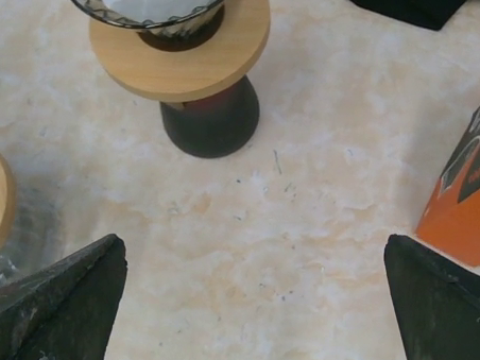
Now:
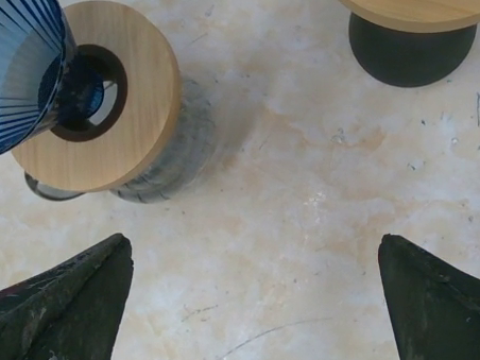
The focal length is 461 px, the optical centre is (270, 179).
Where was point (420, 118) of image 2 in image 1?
[235, 178]
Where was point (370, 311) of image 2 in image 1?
[232, 350]
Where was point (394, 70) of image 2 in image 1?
[203, 144]
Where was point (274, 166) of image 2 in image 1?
hidden
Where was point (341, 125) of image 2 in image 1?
[174, 199]
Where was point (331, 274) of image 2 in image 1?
[192, 328]
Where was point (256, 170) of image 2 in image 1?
hidden
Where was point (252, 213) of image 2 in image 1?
hidden
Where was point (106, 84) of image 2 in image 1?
out of view
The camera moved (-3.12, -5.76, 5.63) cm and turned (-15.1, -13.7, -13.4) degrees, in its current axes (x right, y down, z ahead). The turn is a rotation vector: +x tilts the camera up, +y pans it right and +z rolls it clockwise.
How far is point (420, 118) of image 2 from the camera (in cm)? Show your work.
Match in image 1: (235, 178)
Lens distortion: small
Without the rotation = (235, 178) rotated by (15.1, 13.7, 13.4) degrees = (362, 58)
Parallax in y = 58 − 118 = -60 px
Pixels from centre = 58 − 179 = -121 px
Depth = (focal length × move down − pixels from centre × move ahead) ÷ parallax = (461 × (-5.76) − (-121) × 5.63) ÷ (-60) = (-2655.36 − (-681.23)) ÷ (-60) = -1974.13 ÷ (-60) = 32.9 cm
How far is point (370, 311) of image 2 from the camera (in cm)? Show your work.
Match in image 1: (232, 350)
Lens distortion: small
Without the rotation = (232, 350) rotated by (15.1, 13.7, 13.4) degrees = (319, 222)
Parallax in y = 222 − 311 = -89 px
Pixels from centre = 222 − 179 = 43 px
Depth = (focal length × move down − pixels from centre × move ahead) ÷ parallax = (461 × (-5.76) − 43 × 5.63) ÷ (-89) = (-2655.36 − 242.09) ÷ (-89) = -2897.45 ÷ (-89) = 32.6 cm
